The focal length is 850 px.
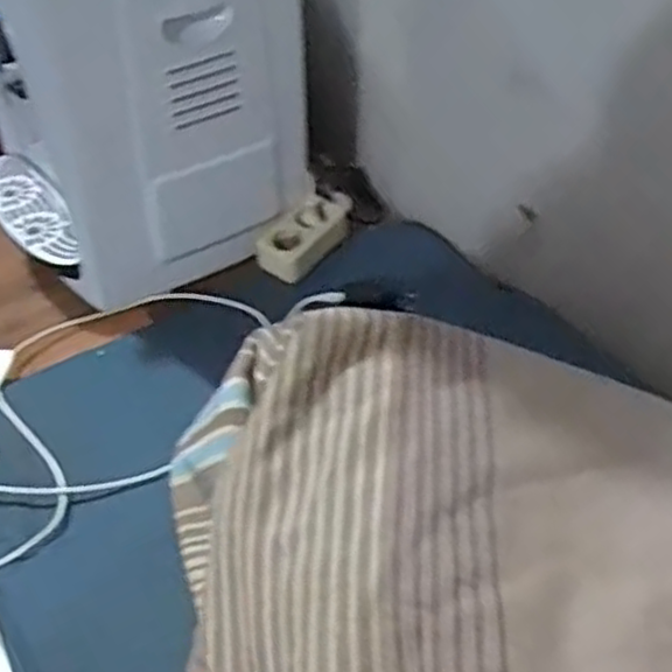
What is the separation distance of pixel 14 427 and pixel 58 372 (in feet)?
0.318

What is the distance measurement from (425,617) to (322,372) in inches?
8.55

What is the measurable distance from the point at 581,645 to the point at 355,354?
0.276 meters

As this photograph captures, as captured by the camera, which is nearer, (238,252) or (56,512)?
(56,512)

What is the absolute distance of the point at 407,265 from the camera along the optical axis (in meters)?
1.011

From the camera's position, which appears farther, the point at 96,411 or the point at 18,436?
the point at 96,411

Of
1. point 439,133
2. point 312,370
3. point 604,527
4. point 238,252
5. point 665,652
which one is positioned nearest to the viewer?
point 665,652

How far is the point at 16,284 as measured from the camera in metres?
0.998

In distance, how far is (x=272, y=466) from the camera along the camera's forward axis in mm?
643

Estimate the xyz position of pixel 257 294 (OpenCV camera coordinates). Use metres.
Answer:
(-0.095, -0.050, 1.013)

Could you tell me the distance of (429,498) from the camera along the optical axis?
1.942 feet

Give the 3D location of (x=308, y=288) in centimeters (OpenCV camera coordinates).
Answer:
(-3.4, -5.7, 102.2)

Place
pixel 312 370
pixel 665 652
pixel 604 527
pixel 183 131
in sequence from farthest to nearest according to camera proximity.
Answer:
1. pixel 183 131
2. pixel 312 370
3. pixel 604 527
4. pixel 665 652

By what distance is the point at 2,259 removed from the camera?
1021mm

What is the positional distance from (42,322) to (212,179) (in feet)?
0.902

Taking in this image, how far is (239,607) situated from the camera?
0.603 metres

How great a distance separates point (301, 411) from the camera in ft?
2.181

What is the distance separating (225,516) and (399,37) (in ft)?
2.021

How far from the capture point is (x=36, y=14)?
73.4 cm

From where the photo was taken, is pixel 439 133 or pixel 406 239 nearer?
pixel 406 239

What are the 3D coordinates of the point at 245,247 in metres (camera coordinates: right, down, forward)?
(-0.107, -0.105, 0.996)

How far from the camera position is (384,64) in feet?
3.364

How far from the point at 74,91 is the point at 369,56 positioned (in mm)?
356
